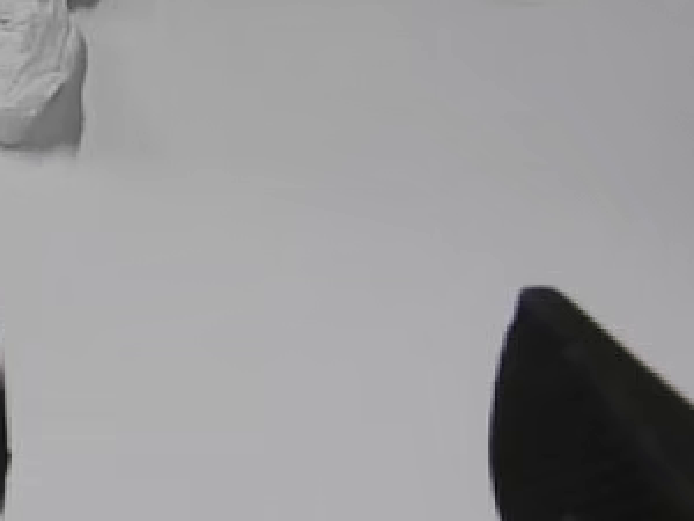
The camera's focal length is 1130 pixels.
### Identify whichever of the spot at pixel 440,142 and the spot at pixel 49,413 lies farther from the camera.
The spot at pixel 440,142

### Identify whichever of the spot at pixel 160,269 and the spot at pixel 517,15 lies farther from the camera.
The spot at pixel 517,15

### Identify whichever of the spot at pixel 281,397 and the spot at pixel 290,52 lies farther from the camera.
The spot at pixel 290,52

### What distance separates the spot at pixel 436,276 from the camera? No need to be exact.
~38 cm

